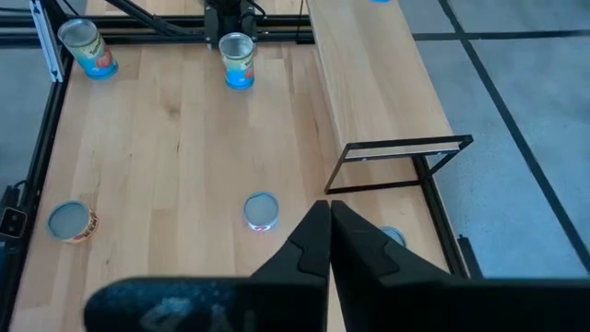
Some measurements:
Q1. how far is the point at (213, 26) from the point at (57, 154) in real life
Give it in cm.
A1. 42.7

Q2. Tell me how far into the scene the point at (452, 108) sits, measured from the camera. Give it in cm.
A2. 178.8

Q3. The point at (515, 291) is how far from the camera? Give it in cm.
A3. 3.3

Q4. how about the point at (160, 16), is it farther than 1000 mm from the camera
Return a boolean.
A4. false

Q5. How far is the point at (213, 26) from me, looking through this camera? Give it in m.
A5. 0.701

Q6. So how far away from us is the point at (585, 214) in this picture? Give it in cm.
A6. 157.5

